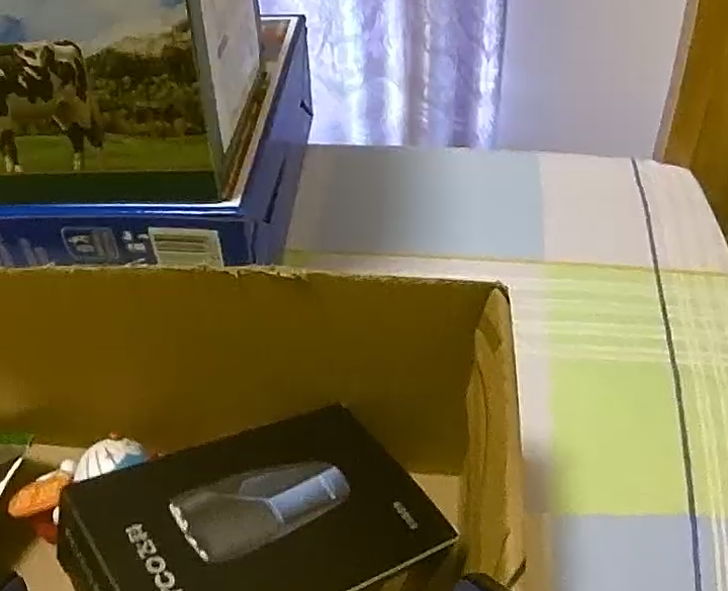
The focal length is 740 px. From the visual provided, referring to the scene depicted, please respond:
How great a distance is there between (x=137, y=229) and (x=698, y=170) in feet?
1.346

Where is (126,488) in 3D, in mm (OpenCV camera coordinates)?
(-81, 66, 244)

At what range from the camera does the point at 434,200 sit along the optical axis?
497 mm

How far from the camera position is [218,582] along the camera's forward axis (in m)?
0.224

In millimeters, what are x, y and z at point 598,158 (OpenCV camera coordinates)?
(175, -104, 539)

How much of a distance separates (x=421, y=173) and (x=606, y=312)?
0.163 m

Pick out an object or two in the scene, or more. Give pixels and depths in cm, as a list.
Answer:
- black box [252, 563]: 23.4 cm

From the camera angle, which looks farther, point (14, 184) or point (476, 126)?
point (476, 126)

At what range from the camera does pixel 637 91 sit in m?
0.583

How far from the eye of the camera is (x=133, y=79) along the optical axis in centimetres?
30.5

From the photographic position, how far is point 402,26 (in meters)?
1.306

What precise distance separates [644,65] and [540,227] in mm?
200

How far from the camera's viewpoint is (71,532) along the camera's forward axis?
0.762ft

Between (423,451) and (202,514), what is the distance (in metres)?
0.122

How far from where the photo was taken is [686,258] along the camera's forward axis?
0.466 meters

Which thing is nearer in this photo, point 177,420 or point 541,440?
point 177,420

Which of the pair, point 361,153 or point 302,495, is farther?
point 361,153

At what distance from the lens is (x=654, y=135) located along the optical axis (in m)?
0.548
